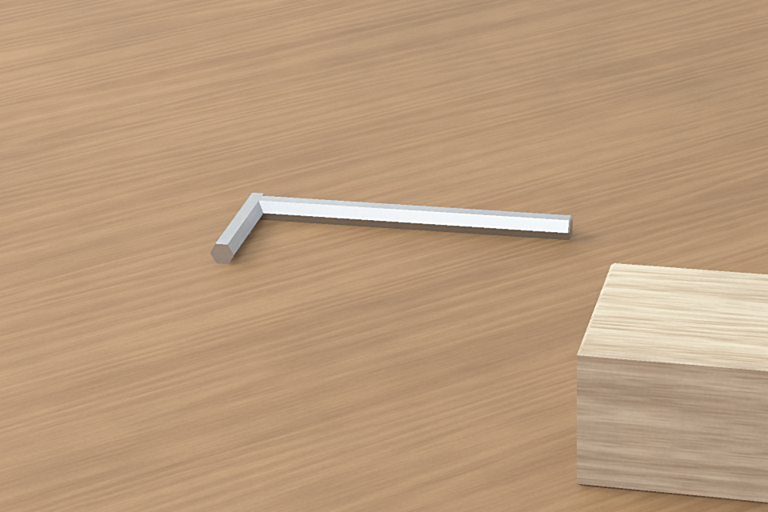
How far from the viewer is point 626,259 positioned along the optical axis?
575 mm

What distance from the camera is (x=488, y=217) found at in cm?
59.0

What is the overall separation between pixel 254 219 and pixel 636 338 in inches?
6.24

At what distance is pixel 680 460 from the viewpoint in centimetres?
46.7

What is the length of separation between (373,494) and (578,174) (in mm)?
176

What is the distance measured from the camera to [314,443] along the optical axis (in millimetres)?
496

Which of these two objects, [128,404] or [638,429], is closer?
[638,429]

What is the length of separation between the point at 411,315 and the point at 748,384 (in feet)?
0.383

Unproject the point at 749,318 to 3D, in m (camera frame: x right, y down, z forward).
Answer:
(0.076, 0.013, 0.472)

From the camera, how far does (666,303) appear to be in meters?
0.480

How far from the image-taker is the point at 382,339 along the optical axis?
54.0cm

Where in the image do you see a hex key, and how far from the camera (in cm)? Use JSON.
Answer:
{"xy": [386, 219], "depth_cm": 59.6}

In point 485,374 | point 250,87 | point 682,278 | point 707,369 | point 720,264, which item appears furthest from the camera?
point 250,87

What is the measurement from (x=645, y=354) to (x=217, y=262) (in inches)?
6.14

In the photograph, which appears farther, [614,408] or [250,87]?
[250,87]

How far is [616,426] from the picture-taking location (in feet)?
1.532

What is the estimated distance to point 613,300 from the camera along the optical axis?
1.583ft

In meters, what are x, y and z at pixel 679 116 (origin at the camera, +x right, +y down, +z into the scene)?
(0.086, -0.041, 0.662)
